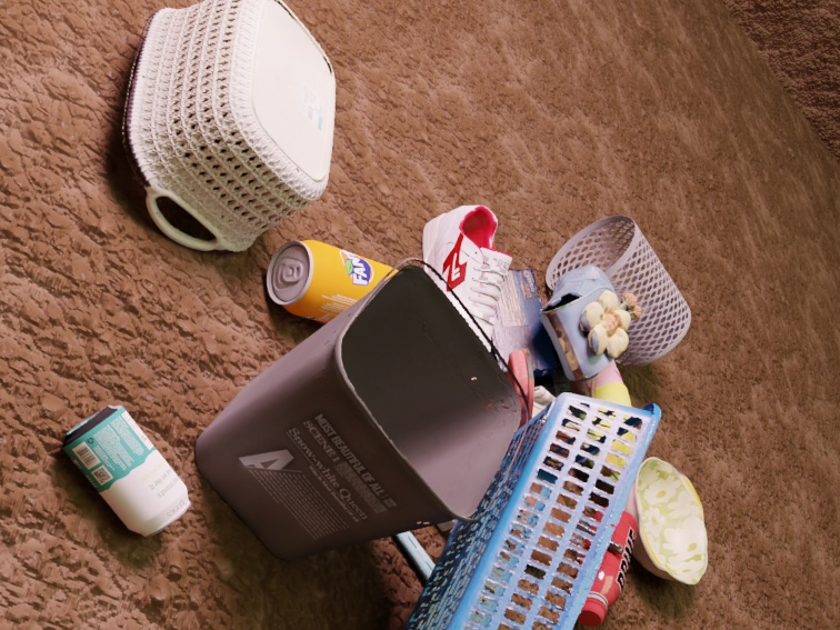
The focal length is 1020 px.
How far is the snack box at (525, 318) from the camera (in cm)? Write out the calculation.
Edges: (510, 268), (538, 377)
Actual size parallel to the image plane ≈ 14.8 cm
Apparent size = √((538 − 510)² + (377 − 268)²) = 113 px
Distance from the camera = focal length × actual size / apparent size = 1020 × 14.8 / 113 = 133.6 cm
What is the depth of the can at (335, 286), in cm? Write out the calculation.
Edges: (273, 254), (373, 287)
Actual size parallel to the image plane ≈ 11.2 cm
Apparent size = √((373 − 273)² + (287 − 254)²) = 105 px
Distance from the camera = focal length × actual size / apparent size = 1020 × 11.2 / 105 = 108.8 cm
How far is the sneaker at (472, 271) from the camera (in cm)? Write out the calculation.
Edges: (424, 226), (495, 323)
Actual size parallel to the image plane ≈ 15.0 cm
Apparent size = √((495 − 424)² + (323 − 226)²) = 120 px
Distance from the camera = focal length × actual size / apparent size = 1020 × 15.0 / 120 = 127.5 cm
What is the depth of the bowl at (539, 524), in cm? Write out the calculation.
Edges: (551, 490), (527, 554)
Actual size parallel to the image plane ≈ 8.5 cm
Apparent size = √((551 − 527)² + (554 − 490)²) = 68 px
Distance from the camera = focal length × actual size / apparent size = 1020 × 8.5 / 68 = 127.5 cm
